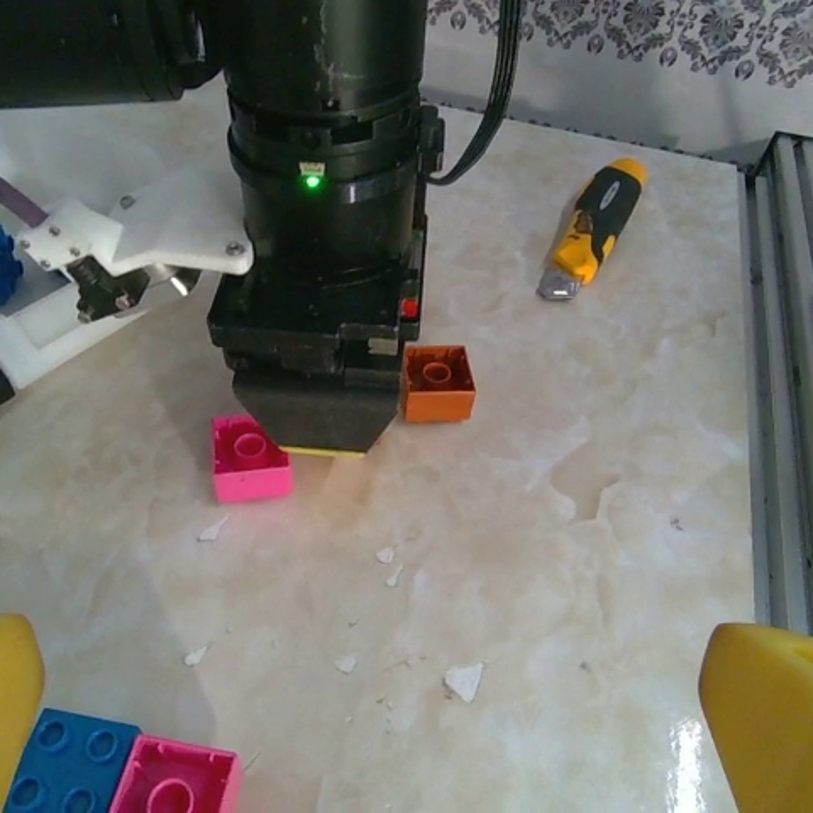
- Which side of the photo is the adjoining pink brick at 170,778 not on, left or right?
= right
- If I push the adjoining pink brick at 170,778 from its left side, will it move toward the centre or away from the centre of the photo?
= toward the centre
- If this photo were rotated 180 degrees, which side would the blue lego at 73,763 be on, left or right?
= right
